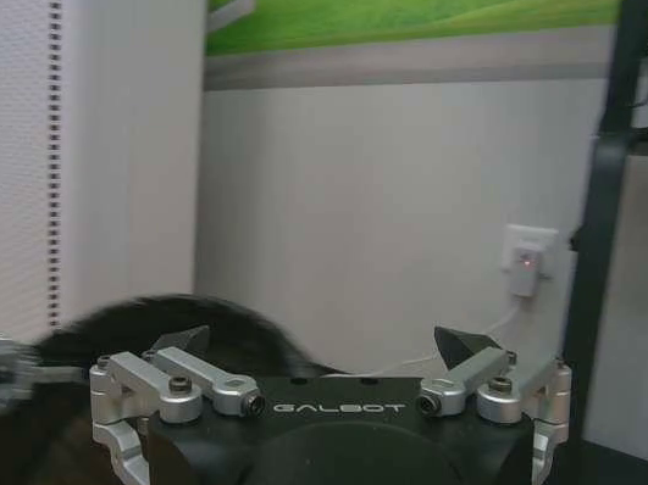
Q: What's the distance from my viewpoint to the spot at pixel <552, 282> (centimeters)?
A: 86.6 cm.
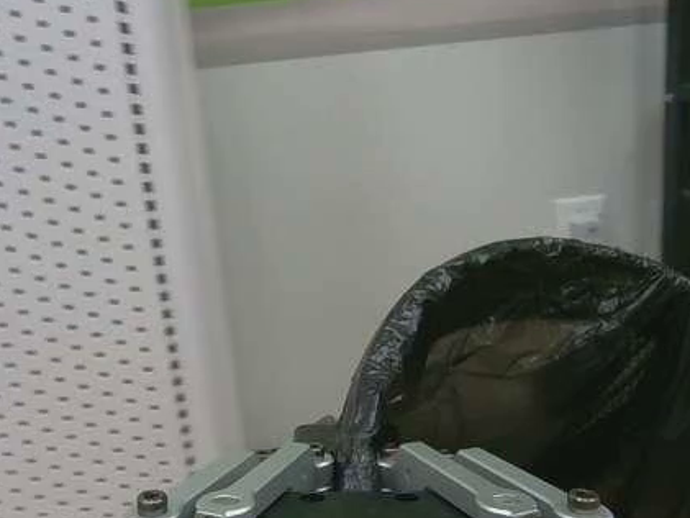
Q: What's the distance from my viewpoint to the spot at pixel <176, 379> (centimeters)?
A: 50.2 cm.
